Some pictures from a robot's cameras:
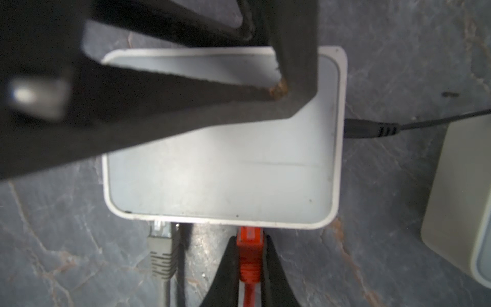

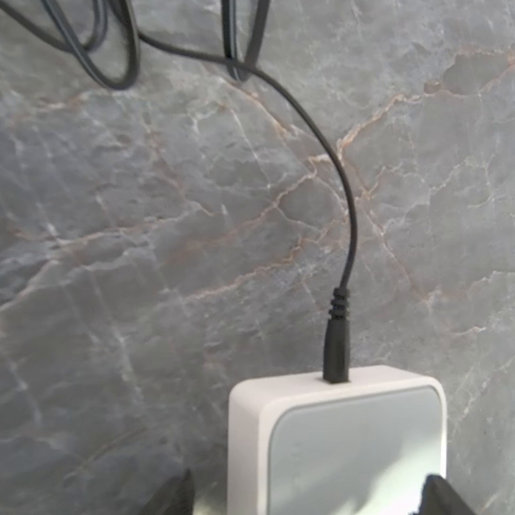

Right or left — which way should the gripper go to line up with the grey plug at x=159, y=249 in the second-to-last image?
left
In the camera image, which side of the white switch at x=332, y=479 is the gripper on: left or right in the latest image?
left
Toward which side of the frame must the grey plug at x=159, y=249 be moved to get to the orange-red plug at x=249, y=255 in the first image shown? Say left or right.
right
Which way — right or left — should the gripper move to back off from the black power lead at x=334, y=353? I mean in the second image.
left
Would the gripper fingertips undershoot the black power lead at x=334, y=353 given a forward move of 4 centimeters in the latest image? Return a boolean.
false
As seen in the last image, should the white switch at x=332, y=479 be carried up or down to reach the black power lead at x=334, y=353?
up
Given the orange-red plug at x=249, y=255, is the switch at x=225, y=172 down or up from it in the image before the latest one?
up
